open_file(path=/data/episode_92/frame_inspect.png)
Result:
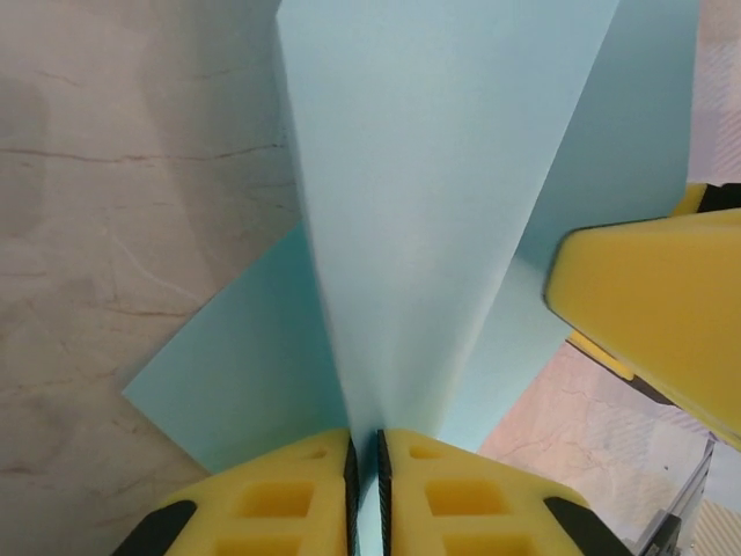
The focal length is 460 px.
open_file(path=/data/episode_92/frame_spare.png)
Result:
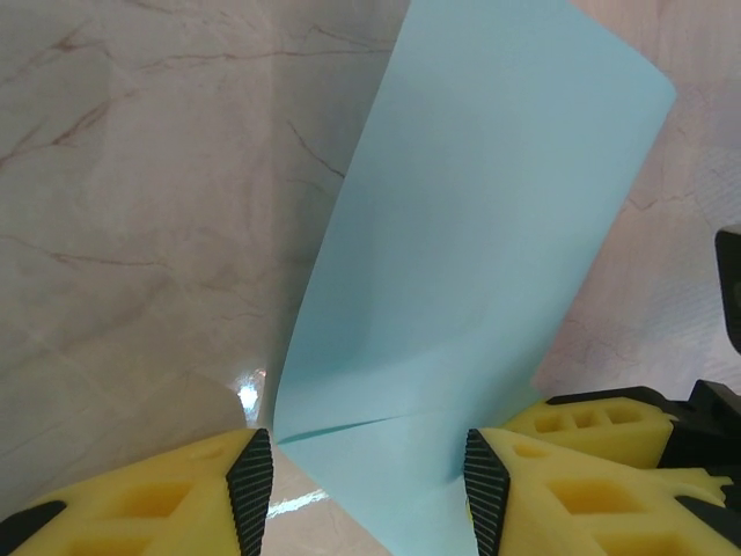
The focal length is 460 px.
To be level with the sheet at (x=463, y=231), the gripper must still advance 4.2 cm.
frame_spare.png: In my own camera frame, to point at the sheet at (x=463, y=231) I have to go up.
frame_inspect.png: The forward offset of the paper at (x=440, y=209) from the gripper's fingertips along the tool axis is 2.6 cm.
